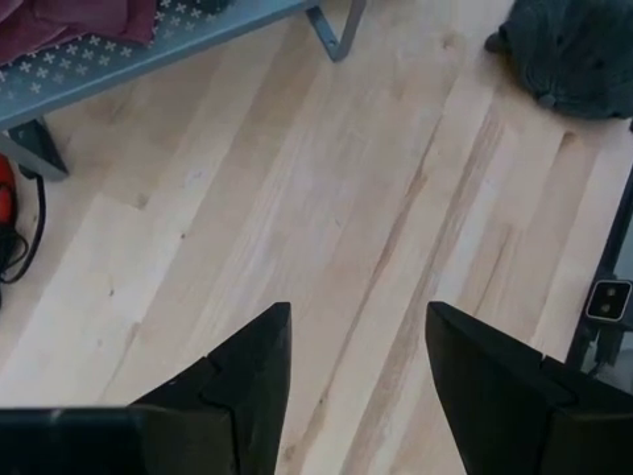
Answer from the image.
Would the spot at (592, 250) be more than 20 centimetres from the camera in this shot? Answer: yes
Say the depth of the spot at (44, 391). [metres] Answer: 0.391 metres
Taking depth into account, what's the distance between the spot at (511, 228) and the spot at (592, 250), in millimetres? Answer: 102 millimetres
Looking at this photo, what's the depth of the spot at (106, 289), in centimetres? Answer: 40.8 centimetres
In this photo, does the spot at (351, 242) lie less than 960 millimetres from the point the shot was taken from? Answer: yes
